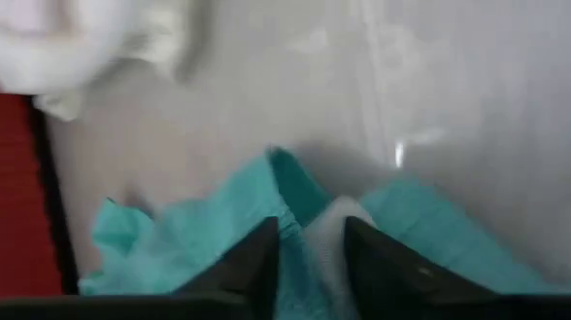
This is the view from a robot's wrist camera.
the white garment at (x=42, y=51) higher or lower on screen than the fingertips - higher
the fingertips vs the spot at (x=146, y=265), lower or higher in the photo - higher
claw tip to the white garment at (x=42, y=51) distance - 0.270 m
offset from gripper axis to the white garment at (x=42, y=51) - left: 0.201 m; up: 0.065 m
